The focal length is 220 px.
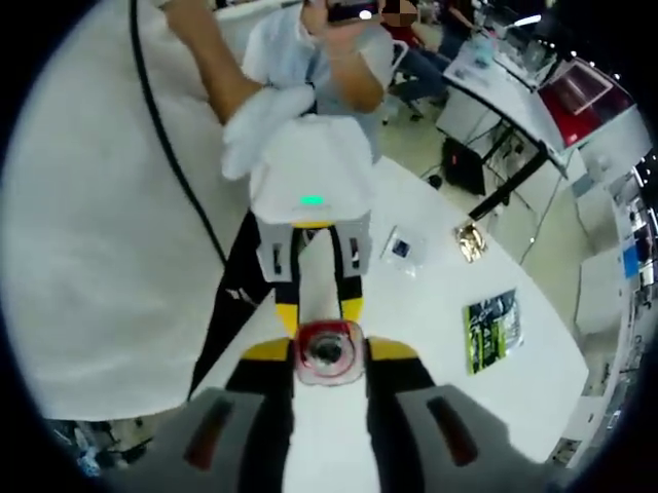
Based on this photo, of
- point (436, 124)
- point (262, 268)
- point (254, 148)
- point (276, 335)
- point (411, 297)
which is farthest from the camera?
point (436, 124)

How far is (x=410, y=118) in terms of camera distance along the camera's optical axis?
1.470m

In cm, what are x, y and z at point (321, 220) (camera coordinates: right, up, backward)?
(-0.4, 1.1, -10.3)

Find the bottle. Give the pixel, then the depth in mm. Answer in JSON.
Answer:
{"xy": [327, 354], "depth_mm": 94}

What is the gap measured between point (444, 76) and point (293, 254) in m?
0.345

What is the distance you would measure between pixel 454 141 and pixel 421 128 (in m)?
0.292

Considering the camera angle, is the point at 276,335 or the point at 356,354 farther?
the point at 276,335

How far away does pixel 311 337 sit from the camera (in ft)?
0.329

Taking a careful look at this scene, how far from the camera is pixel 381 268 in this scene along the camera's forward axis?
288 mm

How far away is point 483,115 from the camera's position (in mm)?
1079

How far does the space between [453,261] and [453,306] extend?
7.1cm

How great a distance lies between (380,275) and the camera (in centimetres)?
28.5

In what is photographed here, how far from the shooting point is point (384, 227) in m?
0.308

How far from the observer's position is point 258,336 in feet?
0.813

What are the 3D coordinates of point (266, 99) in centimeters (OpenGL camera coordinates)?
(-2.9, 6.7, -8.0)

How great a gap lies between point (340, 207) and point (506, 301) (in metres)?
0.380

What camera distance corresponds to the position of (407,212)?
319 millimetres

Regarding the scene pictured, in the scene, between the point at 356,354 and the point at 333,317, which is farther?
the point at 333,317
